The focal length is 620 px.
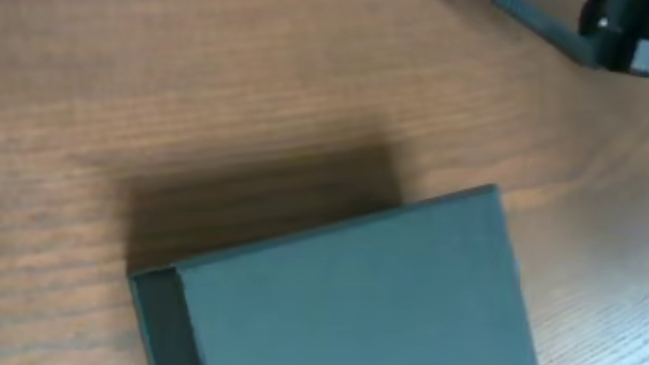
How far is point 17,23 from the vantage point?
1.036 feet

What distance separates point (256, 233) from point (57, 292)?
0.391 feet

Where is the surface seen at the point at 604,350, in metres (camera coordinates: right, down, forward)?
(0.239, 0.145, 0.531)

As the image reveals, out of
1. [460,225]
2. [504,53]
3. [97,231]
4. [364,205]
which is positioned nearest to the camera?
[97,231]

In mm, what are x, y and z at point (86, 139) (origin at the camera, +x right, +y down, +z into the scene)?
(-128, -23, 324)

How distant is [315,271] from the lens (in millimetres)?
290

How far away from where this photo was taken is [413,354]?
31.3 cm

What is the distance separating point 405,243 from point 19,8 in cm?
23.5

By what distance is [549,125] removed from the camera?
54.1 cm

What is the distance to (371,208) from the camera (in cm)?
42.1

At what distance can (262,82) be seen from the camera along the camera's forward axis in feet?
1.283

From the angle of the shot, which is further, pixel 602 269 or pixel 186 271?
pixel 602 269

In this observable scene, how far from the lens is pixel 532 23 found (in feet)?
1.261

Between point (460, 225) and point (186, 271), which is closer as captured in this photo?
point (186, 271)

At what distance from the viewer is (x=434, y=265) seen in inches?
13.02

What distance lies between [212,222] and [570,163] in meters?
0.338

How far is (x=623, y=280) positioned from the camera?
1.843ft

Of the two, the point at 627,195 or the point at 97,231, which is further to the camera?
the point at 627,195

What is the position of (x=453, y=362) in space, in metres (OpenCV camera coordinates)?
(0.068, 0.096, 0.327)

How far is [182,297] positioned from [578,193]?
40.5 centimetres

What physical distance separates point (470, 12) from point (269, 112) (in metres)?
0.211

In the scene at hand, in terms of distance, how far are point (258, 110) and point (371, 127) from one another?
0.288ft

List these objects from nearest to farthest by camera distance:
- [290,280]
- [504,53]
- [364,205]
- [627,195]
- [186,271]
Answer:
[186,271], [290,280], [364,205], [504,53], [627,195]
